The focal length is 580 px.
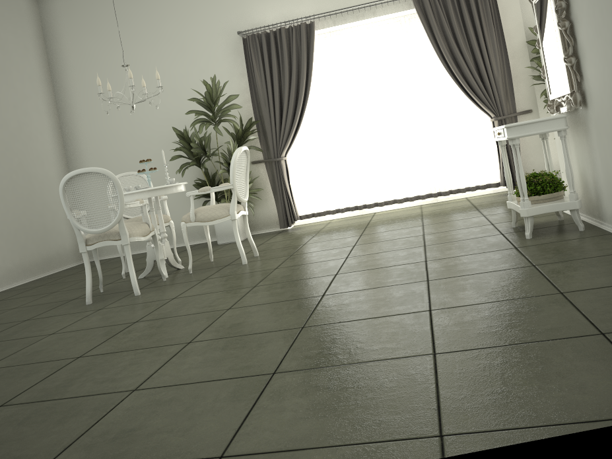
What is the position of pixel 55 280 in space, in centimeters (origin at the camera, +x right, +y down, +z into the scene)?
(-287, 58, 684)

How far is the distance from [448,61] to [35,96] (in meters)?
5.45

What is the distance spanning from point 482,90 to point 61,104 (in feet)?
18.9

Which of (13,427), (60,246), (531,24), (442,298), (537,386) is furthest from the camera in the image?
(60,246)

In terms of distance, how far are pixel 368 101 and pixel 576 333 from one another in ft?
18.3

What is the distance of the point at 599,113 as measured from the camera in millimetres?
3560

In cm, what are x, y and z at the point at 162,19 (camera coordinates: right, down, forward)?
(-196, -286, 776)

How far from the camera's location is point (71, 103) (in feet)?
26.8

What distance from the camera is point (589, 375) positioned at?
69.4 inches

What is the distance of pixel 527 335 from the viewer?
218cm

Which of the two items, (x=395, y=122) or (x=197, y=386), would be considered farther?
(x=395, y=122)

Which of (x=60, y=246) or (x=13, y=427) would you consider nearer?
(x=13, y=427)

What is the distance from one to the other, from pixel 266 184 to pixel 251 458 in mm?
6279

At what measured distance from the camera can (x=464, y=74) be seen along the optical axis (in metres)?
6.89

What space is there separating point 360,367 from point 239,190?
341 cm

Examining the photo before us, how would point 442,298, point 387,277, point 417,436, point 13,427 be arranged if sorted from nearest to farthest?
point 417,436 → point 13,427 → point 442,298 → point 387,277

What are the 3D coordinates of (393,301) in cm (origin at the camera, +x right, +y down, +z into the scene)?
(45, 37, 304)

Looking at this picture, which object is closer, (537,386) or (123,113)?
(537,386)

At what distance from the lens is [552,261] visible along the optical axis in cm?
324

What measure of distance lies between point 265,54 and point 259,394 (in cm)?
591

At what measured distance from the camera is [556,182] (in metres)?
4.15

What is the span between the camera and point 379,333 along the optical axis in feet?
8.38

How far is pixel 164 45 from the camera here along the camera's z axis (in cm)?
781
